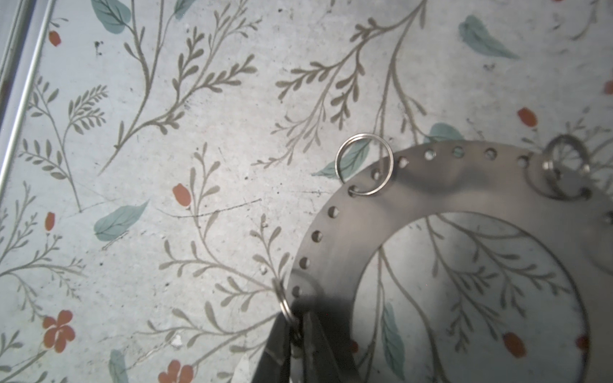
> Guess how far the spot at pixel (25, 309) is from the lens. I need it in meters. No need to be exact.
0.11 m.
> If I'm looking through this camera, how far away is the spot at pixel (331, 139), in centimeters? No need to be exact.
11 cm.
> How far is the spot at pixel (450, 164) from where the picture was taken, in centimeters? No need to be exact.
10 cm.
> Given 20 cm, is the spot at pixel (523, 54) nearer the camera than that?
Yes.
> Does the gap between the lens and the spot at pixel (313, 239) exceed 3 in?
Yes.
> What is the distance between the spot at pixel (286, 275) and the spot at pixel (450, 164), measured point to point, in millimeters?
80 mm.
